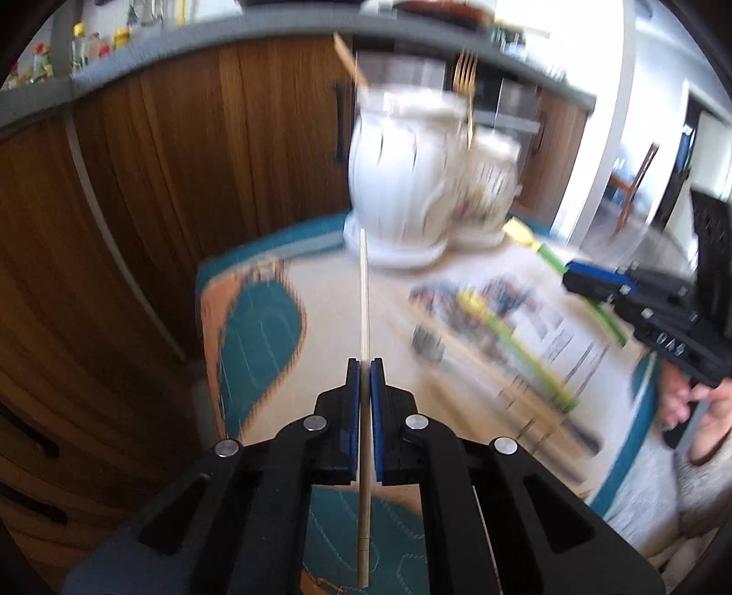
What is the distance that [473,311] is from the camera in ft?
0.75

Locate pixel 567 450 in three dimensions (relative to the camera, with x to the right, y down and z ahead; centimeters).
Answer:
(14.8, 10.8, 14.1)

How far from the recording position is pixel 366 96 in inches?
6.24

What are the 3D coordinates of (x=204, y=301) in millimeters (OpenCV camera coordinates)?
(-147, 1, 233)

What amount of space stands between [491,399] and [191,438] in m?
0.57

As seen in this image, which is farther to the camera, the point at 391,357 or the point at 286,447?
the point at 391,357

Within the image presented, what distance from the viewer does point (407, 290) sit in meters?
0.25

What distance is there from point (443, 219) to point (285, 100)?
0.34 meters

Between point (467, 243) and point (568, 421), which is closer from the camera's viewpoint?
point (568, 421)

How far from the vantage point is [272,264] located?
0.25 m

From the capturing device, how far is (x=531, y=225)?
341mm

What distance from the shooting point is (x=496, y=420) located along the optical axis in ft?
0.54

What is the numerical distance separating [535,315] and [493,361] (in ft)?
0.26

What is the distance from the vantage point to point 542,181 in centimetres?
81.5

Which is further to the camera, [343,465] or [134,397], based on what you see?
[134,397]

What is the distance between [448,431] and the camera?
0.07 meters

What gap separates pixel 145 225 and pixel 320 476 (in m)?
0.50

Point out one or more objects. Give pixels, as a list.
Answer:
- thin wooden chopstick (363,296)
